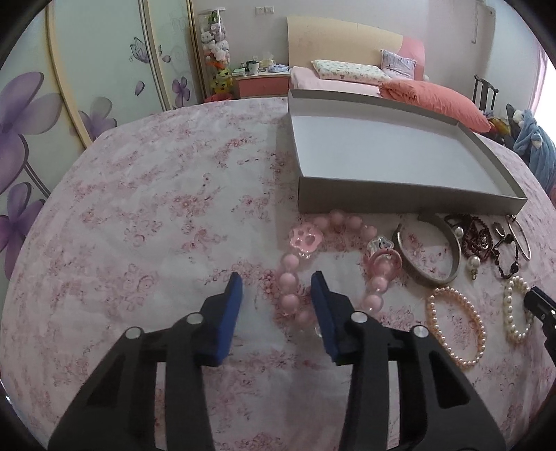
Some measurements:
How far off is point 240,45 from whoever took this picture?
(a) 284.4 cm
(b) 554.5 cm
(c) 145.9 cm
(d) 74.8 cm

(c)

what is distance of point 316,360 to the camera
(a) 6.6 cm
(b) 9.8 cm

(b)

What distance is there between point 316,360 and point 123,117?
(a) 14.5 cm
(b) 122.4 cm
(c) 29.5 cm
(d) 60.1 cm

(b)

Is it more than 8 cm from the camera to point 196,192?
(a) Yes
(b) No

(a)

